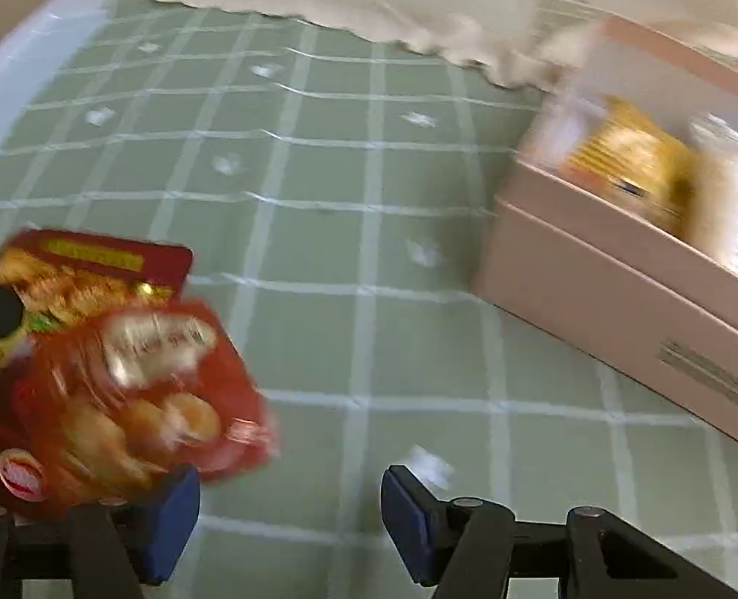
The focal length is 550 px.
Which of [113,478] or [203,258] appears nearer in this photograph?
[113,478]

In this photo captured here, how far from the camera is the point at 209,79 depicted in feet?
1.068

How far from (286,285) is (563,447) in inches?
4.93

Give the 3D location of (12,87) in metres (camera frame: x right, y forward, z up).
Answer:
(-0.266, 0.340, 0.172)

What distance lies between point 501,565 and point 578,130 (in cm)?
25.6

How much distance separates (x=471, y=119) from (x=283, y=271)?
153 millimetres

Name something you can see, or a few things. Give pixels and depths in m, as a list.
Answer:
- red snack pouch [102,407]: 0.144 m
- green checked tablecloth [318,155]: 0.278 m

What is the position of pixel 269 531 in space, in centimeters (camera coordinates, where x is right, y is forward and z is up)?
(-3.0, 16.1, -7.3)

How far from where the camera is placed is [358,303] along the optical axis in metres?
0.219

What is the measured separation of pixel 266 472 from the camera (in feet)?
0.570

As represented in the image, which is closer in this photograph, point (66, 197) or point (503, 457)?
point (503, 457)

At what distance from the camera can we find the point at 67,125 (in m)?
0.299

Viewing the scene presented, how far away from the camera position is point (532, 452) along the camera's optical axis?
7.17 inches

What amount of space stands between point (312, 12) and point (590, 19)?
253mm

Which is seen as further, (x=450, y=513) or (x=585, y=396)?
(x=585, y=396)

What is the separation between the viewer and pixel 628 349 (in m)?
0.194

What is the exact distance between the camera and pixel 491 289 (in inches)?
8.50

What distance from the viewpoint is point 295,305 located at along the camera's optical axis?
218mm
